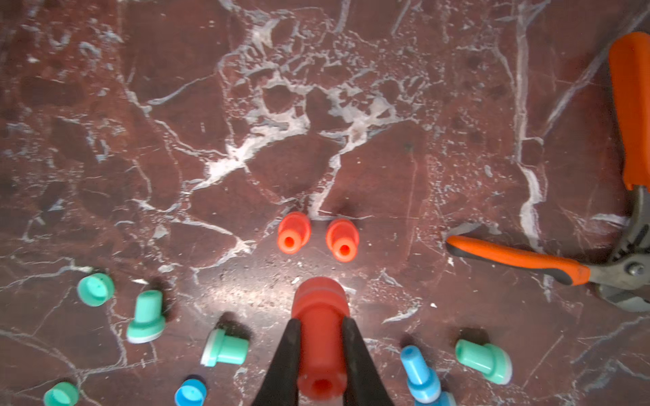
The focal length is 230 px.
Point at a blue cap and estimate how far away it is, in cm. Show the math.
Pixel: (193, 388)
Endpoints: (176, 392), (206, 392)
Apparent span = 206 - 176 = 30 px
Actual span: about 3.0 cm
Distance = focal length * actual span / apparent span = 230 * 3.0 / 30 = 23.0 cm
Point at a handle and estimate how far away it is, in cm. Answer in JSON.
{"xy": [567, 271], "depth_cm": 17.7}
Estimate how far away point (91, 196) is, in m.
0.198
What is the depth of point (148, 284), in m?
0.209
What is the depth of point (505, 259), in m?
0.175
